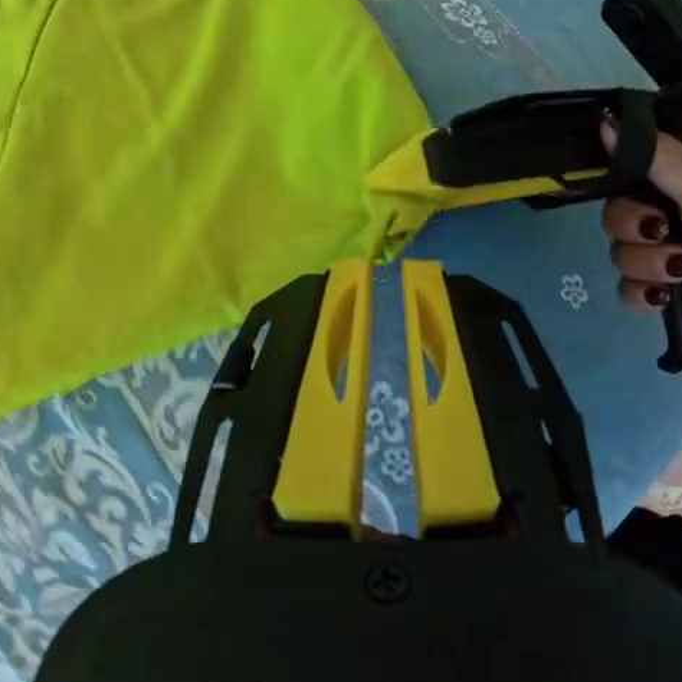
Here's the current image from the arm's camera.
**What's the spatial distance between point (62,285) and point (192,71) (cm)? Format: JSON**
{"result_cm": 15.0}

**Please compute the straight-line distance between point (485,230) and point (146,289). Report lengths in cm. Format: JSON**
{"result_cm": 21.5}

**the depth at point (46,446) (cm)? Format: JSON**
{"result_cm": 21.0}

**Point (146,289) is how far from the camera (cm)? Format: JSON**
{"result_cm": 21.1}

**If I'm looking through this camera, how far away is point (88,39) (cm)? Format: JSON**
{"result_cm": 18.6}

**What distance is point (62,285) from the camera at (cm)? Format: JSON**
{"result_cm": 19.9}

